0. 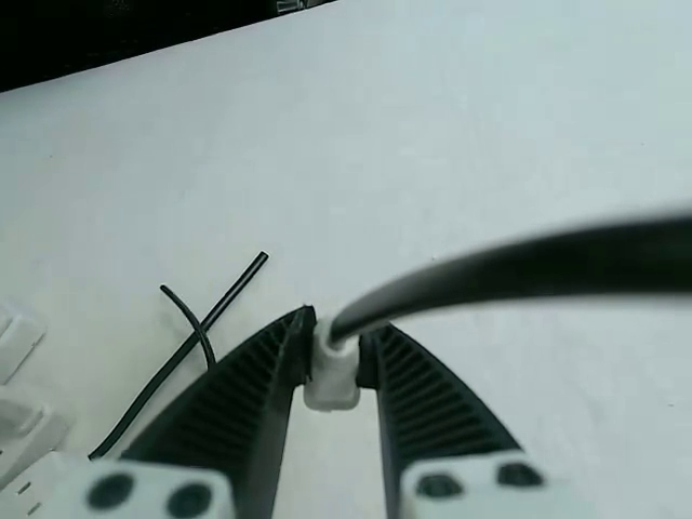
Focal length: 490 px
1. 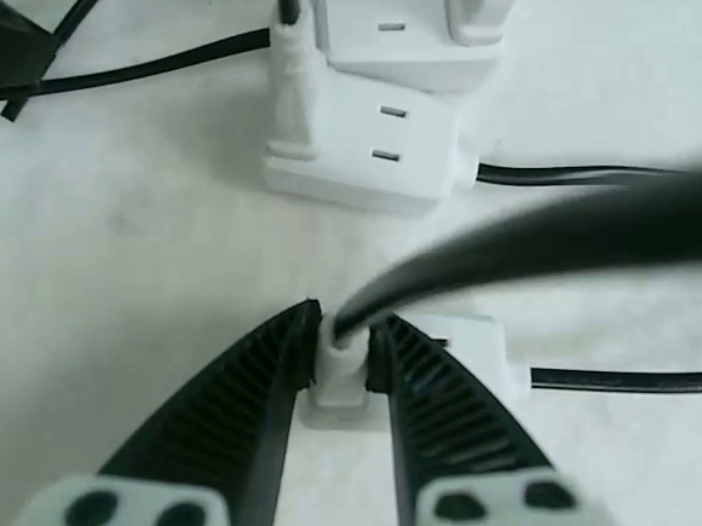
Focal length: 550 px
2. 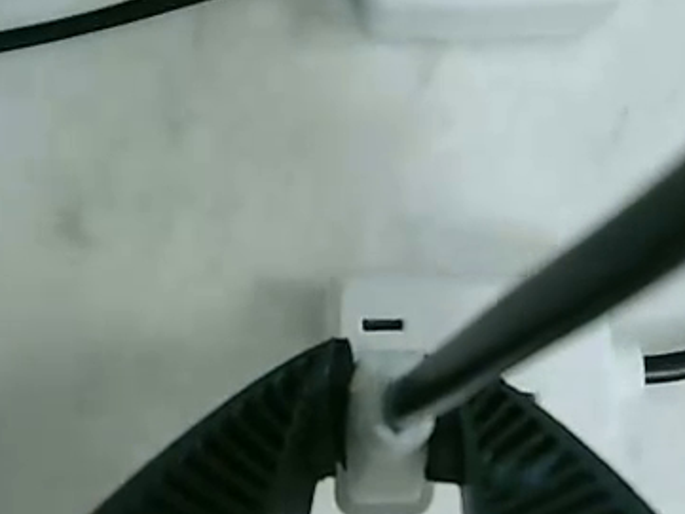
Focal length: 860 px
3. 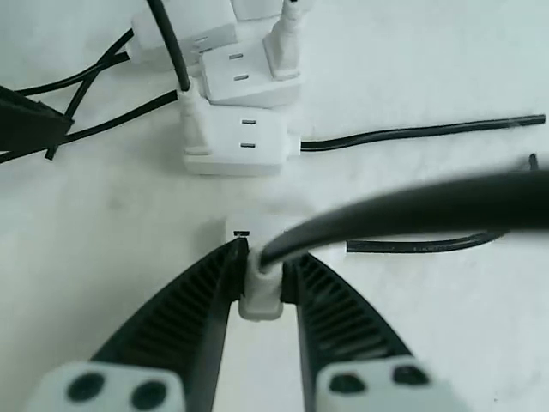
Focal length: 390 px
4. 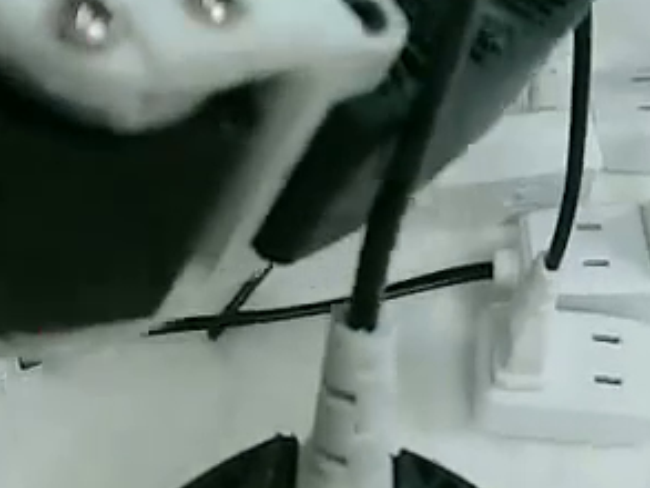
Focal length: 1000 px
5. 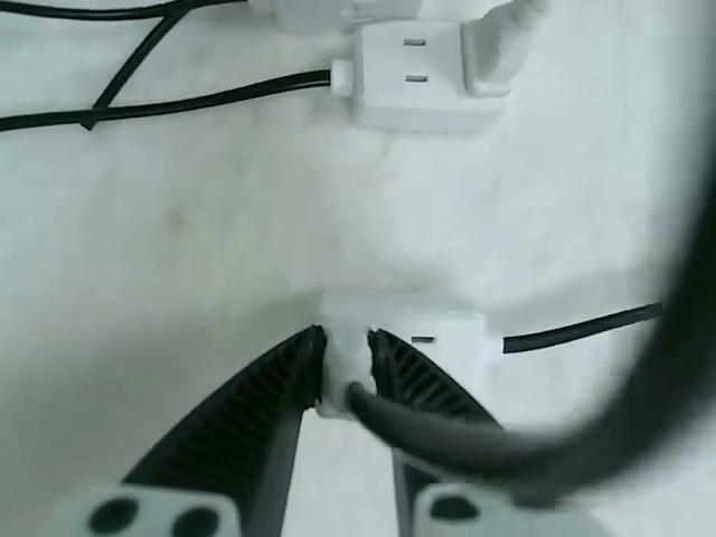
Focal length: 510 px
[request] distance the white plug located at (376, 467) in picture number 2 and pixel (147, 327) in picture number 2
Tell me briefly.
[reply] Just about 6.0 centimeters.
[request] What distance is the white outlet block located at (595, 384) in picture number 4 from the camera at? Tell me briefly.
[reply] About 25.7 centimeters from the camera.
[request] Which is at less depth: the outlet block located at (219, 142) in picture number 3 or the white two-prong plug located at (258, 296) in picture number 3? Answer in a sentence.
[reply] The white two-prong plug is in front.
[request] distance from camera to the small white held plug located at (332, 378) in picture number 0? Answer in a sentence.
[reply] That's 12.1 centimeters.
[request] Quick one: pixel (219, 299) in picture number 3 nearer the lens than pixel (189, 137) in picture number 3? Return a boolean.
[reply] true
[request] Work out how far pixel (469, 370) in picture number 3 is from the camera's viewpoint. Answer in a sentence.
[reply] The depth is 17.6 centimeters.
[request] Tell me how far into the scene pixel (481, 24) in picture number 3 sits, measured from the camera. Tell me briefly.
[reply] 21.7 centimeters or so.
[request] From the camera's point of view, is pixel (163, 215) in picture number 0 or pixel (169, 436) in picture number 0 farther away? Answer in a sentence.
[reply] The more distant is pixel (163, 215) in picture number 0.
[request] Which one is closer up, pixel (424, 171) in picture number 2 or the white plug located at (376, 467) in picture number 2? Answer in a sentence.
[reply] The white plug located at (376, 467) in picture number 2 is closer.
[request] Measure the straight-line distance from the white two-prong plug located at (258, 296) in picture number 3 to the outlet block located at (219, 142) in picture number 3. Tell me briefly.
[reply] About 9.3 centimeters, straight-line.
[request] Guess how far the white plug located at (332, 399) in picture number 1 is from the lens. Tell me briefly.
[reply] Around 13.2 centimeters.
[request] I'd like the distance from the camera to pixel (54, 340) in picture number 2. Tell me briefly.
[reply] 16.2 centimeters, roughly.
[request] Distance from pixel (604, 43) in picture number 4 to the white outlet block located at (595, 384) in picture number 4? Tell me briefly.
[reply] About 12.4 centimeters apart.
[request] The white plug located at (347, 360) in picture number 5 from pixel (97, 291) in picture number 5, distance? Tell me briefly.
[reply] Estimated: 8.4 centimeters.
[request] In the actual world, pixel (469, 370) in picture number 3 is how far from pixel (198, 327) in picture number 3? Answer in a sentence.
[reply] I'd say 14.3 centimeters.
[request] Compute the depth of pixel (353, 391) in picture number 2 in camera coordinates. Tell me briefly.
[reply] 12.6 centimeters from the camera.
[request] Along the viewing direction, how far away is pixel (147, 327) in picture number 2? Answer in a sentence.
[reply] The camera is 16.3 centimeters from pixel (147, 327) in picture number 2.
